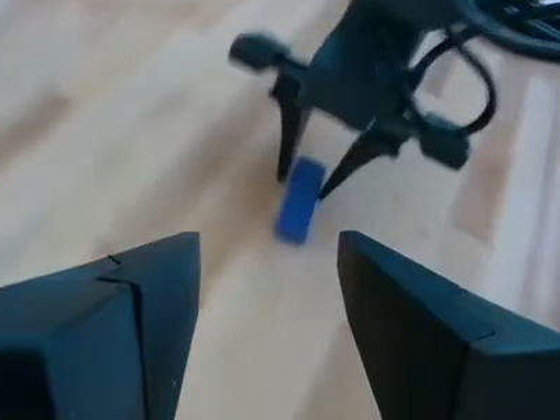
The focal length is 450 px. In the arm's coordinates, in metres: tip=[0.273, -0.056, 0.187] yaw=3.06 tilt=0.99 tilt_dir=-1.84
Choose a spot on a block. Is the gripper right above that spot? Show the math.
Block: at (298, 203)
Spot straight below the gripper: (157, 393)
Gap right in the picture ≈ 0.099 m
Gap up in the picture ≈ 0.142 m
Picture right, in the arm's axes = (cos(yaw), sin(yaw)) = (cos(3.06), sin(3.06)) = (-0.997, 0.082)
Picture up, in the arm's axes = (-sin(yaw), cos(yaw)) = (-0.082, -0.997)
Move = gap right × picture right + gap up × picture up = 0.099 × (-0.997, 0.082) + 0.142 × (-0.082, -0.997) = (-0.110, -0.133) m
New position = tip + move = (0.273, -0.056) + (-0.110, -0.133) = (0.163, -0.189) m
Length of the move = √((-0.110)² + (-0.133)²) = 0.173 m
Lined up (within 0.02 m)? 0.173 ≥ 0.02, so no
